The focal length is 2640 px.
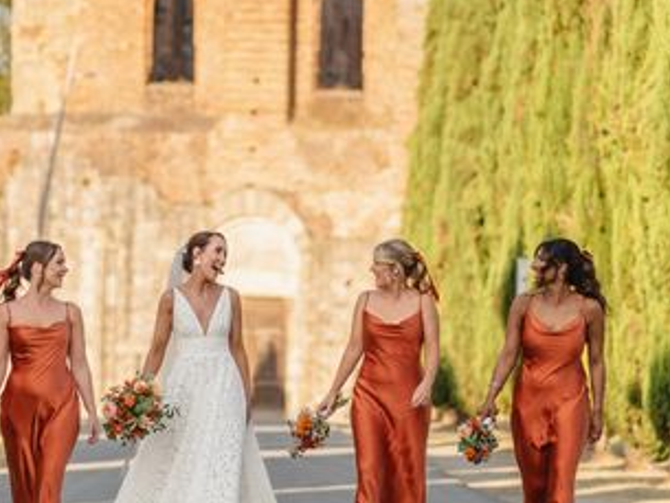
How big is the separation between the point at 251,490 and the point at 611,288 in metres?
15.5

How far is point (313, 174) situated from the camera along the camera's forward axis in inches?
2241

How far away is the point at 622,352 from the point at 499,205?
12.8 meters

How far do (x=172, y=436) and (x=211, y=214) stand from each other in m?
42.6

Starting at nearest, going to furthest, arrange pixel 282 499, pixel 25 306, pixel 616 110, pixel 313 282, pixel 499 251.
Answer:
pixel 25 306 → pixel 282 499 → pixel 616 110 → pixel 499 251 → pixel 313 282

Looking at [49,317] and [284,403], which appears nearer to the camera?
[49,317]

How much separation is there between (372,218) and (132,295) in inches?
213

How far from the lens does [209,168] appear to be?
5713 centimetres

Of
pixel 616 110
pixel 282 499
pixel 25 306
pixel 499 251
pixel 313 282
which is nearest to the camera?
pixel 25 306

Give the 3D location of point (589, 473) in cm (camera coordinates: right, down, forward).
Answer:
(290, 253, 3030)

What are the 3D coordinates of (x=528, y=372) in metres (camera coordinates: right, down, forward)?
(1.01, 0.63, 13.89)

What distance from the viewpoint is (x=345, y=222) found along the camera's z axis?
186 ft

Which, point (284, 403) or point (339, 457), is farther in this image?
point (284, 403)

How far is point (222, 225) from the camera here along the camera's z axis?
187 ft

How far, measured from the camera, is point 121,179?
5710cm

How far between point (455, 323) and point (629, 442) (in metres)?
14.9

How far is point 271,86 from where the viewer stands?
189 feet

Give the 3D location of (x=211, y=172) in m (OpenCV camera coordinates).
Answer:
(-2.66, -1.71, 57.10)

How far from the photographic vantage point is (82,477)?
2702cm

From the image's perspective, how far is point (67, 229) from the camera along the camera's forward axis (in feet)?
189

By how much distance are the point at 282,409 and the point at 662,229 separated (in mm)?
35261

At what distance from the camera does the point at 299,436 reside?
47.7ft
